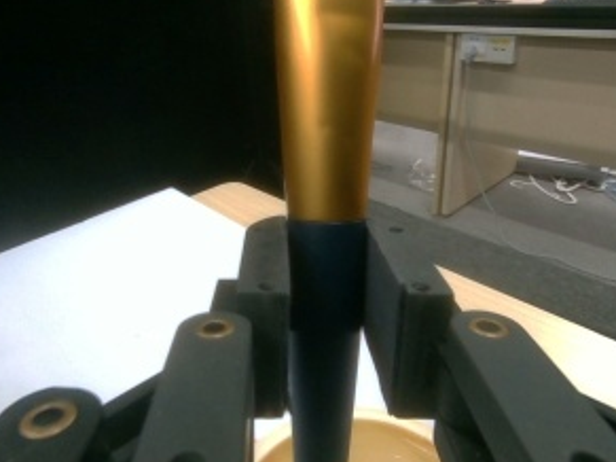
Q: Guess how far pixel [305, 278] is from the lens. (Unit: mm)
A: 87 millimeters
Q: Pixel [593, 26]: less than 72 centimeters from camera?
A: nope
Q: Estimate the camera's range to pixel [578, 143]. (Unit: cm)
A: 147.3 centimeters
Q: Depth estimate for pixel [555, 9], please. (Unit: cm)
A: 116.0 centimeters
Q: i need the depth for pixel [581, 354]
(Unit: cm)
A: 35.3 centimeters
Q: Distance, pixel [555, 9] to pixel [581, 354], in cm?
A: 110.7 centimeters
